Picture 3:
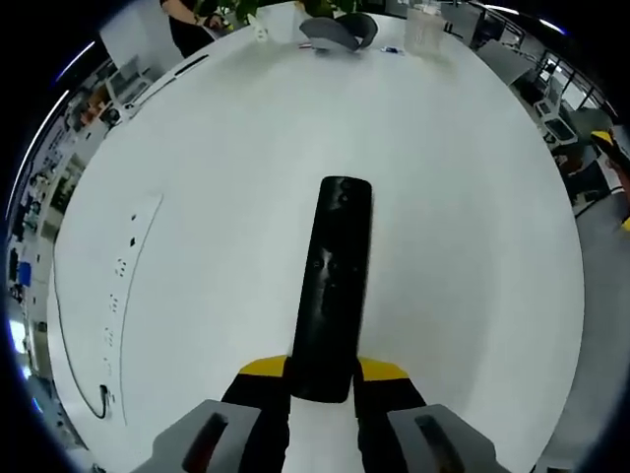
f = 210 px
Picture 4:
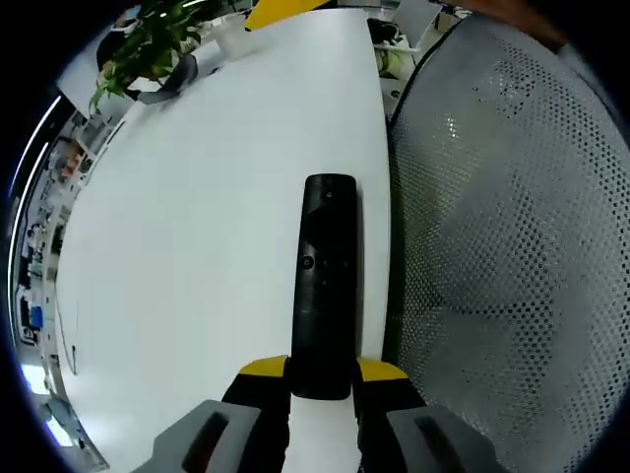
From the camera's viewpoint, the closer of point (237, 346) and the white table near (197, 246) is point (237, 346).
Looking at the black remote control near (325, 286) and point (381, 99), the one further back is point (381, 99).
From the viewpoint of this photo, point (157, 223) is 7.1 in away.
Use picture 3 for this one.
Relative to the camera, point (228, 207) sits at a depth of 6.3 in.
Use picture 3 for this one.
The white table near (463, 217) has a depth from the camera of 5.9 in.
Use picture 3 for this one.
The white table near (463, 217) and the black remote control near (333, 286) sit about 5.1 in from each other.
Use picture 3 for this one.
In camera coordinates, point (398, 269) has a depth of 5.5 in.
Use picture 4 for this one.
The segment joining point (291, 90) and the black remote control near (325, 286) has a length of 10.1 in.
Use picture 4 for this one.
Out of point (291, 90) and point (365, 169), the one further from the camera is point (291, 90).
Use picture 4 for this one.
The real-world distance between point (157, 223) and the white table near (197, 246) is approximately 3.4 in.
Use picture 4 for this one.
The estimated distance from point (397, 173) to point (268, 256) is 5.3 in.
